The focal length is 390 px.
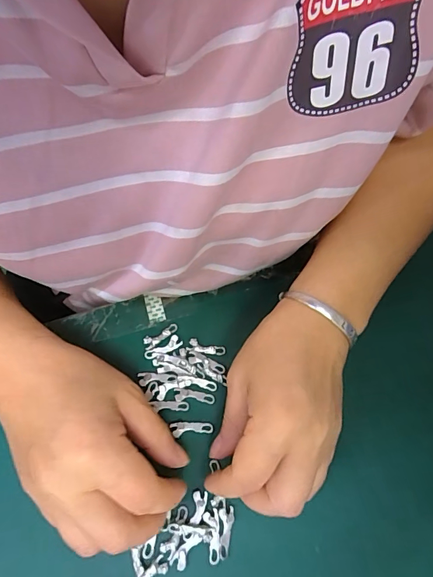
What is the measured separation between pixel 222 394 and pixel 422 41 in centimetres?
22.8

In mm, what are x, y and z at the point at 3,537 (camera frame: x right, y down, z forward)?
(-132, 154, 243)

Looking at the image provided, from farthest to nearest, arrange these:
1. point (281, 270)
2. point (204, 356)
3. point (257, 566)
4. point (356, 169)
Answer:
point (281, 270)
point (204, 356)
point (257, 566)
point (356, 169)

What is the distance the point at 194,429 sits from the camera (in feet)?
0.879

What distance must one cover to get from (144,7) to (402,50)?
0.359ft

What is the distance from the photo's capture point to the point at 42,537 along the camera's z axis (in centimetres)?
24.4

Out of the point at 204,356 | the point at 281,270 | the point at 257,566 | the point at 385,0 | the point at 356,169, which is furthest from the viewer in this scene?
the point at 281,270

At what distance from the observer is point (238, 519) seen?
0.245m

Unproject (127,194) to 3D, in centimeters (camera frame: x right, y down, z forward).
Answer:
(-5.0, -5.3, 22.1)

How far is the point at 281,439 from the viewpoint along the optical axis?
0.204 m

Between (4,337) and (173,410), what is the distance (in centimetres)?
11.8

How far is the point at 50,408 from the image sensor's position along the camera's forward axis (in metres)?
0.203

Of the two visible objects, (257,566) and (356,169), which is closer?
(356,169)

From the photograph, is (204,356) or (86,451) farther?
(204,356)

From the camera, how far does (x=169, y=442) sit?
0.241 metres

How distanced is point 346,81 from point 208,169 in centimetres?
7.4

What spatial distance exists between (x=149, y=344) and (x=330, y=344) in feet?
0.430

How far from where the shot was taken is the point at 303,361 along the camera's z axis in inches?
8.71

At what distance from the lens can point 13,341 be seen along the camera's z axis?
0.227 m

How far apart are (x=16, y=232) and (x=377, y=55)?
197 mm

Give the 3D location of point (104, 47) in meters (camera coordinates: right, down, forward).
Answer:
(-0.042, -0.090, 0.147)

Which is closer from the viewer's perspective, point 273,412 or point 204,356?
point 273,412

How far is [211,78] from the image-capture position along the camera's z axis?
18.1 centimetres
